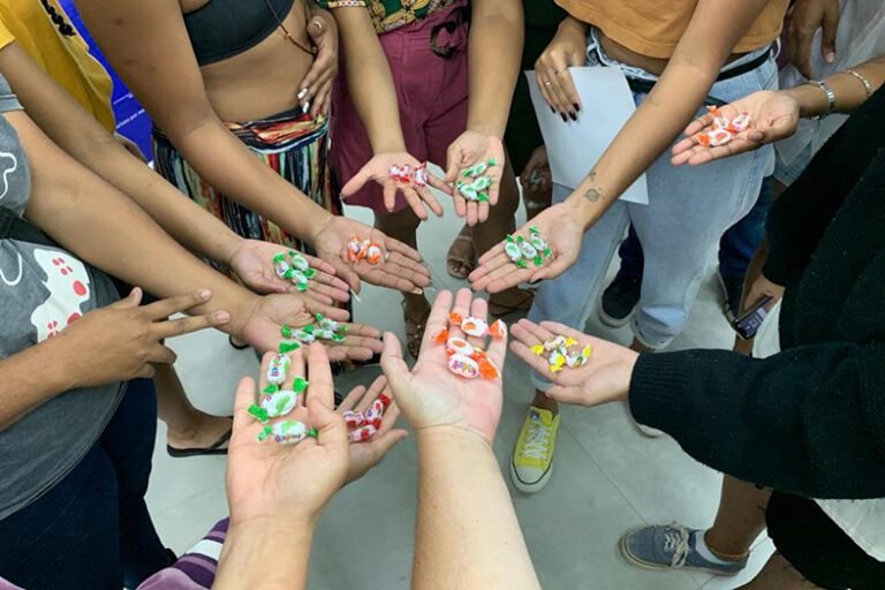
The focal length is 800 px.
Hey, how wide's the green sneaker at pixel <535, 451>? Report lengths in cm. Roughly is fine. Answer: 9 cm
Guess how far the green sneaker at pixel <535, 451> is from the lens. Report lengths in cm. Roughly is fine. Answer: 193 cm
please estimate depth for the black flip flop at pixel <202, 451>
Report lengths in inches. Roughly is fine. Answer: 78 in
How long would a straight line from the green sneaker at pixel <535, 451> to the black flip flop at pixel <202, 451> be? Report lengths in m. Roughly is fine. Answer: 0.83 m
